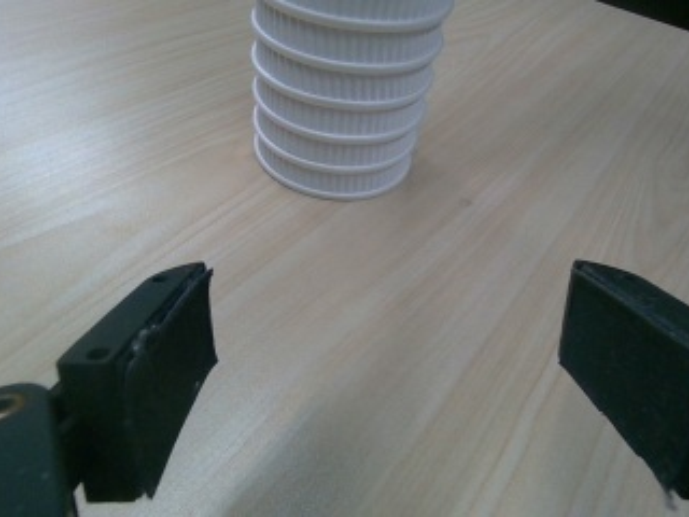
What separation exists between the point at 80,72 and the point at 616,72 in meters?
0.369

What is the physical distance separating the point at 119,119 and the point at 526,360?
21.9 cm

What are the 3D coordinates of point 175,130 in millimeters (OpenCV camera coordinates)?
(-85, -64, 234)

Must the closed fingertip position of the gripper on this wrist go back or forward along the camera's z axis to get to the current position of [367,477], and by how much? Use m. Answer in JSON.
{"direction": "forward", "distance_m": 0.021}

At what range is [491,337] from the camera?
173mm

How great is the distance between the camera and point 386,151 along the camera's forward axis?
0.665ft

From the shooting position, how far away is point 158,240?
0.185 meters

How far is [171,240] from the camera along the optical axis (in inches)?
7.30

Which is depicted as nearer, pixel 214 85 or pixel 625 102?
pixel 214 85

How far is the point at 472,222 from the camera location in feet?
0.704

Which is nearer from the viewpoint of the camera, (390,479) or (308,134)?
(390,479)

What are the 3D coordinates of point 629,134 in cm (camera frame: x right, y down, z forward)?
(17.8, -7.7, 29.0)

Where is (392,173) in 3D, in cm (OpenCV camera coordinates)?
(2.2, -3.9, 21.6)

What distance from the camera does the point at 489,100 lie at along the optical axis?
0.978 feet

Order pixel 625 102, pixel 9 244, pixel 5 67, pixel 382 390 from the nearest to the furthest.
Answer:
pixel 382 390
pixel 9 244
pixel 5 67
pixel 625 102

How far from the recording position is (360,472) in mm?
135

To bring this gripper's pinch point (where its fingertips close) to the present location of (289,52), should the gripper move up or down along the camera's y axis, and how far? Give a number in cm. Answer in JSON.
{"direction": "up", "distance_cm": 8.2}

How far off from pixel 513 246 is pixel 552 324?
4.1cm

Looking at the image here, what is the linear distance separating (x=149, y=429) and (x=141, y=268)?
4.58 inches

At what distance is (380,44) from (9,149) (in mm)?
172

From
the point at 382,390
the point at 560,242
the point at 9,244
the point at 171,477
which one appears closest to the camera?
the point at 171,477

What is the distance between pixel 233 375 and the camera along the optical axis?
15.0 cm

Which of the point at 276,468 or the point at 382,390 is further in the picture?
the point at 382,390

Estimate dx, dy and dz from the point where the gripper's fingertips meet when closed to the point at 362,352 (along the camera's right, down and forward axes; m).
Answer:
(-0.003, 0.025, 0.049)

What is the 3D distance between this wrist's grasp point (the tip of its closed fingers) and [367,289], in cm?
6.8

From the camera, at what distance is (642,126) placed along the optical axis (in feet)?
0.984

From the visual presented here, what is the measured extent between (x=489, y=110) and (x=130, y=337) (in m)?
0.271
